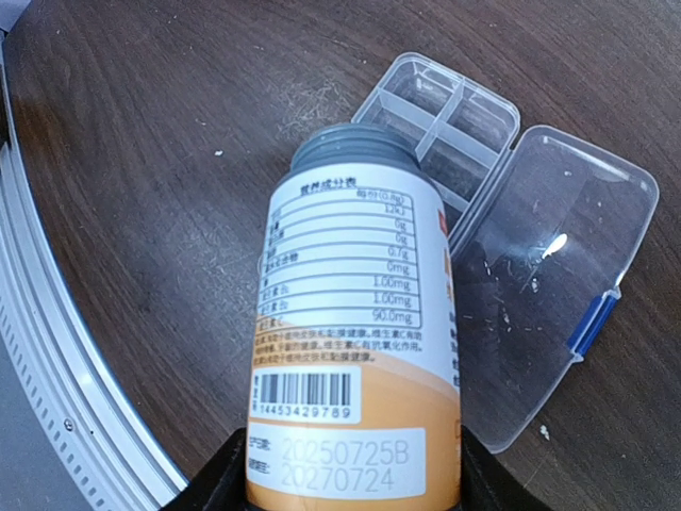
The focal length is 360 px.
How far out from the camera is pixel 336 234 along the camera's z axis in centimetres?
7.7

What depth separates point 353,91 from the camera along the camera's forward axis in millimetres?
173

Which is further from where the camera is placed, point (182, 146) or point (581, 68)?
point (182, 146)

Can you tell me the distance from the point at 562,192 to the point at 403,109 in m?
0.084

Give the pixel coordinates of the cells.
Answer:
(434, 119)

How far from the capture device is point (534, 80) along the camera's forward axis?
15.3 cm

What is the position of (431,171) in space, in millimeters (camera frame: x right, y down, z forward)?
(37, -35, 150)

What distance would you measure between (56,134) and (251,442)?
0.312 m

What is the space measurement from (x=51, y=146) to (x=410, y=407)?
1.100 ft

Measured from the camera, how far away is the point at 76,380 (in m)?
0.204

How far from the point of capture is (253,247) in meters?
0.178

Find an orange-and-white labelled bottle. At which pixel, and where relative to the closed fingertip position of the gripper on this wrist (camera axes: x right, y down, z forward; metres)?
[356,351], offset (0.000, -0.036, -0.026)

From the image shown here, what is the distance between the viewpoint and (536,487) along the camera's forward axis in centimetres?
13.8

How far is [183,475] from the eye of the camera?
18.1 cm

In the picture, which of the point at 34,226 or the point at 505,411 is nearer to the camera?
the point at 505,411

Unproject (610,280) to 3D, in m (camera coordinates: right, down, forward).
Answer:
(0.126, 0.013, 0.140)

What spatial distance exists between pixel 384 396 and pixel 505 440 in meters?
0.124

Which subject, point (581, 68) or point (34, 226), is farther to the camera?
point (34, 226)

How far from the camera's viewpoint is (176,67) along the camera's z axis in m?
0.202
